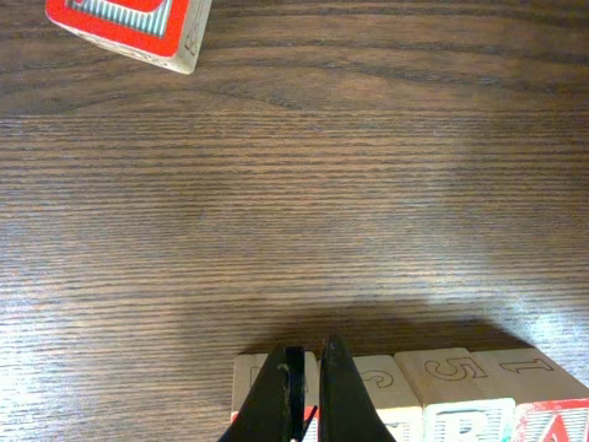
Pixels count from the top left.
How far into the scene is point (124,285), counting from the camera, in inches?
About 5.4 inches from the camera.
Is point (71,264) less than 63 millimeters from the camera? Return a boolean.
False
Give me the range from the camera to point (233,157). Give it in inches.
Around 5.2 inches.
